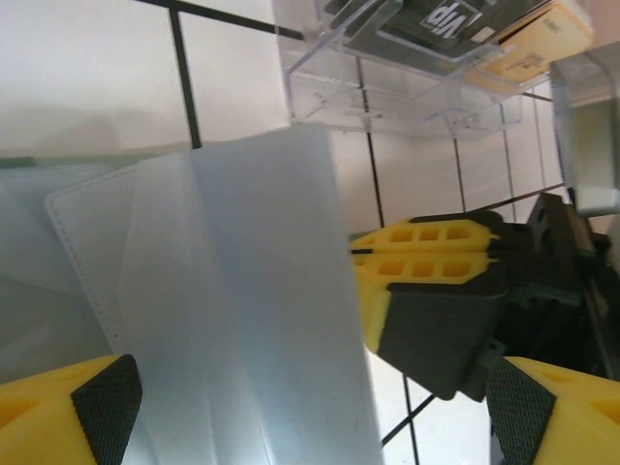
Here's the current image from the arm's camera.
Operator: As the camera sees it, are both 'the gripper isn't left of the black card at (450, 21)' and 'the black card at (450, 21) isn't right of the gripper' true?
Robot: No.
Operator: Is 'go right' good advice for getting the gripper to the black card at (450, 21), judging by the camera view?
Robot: Yes.
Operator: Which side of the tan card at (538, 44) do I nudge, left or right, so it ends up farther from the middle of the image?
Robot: Left.
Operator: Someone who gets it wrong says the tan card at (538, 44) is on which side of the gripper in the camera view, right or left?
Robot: Left.
